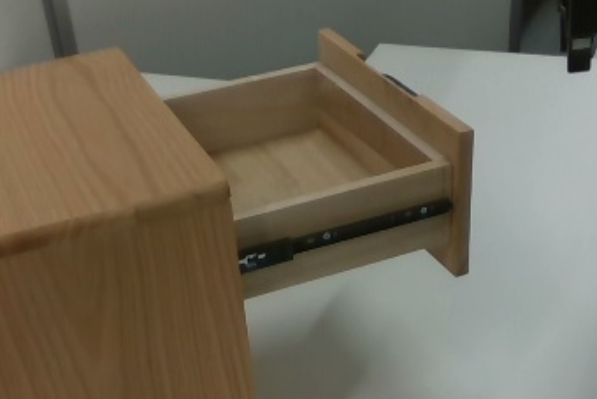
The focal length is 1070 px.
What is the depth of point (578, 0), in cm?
96.9
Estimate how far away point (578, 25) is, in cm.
98.8
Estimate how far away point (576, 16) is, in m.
0.980
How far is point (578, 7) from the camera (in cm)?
97.4
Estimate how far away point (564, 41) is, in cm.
108.7
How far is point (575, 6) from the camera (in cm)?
97.3
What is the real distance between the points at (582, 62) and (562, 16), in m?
0.075
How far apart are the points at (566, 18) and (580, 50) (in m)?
0.072
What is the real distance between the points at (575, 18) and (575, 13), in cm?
0.5
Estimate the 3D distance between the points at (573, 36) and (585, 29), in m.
0.029
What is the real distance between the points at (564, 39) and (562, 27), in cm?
1.3
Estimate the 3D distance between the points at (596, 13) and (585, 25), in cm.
1.5
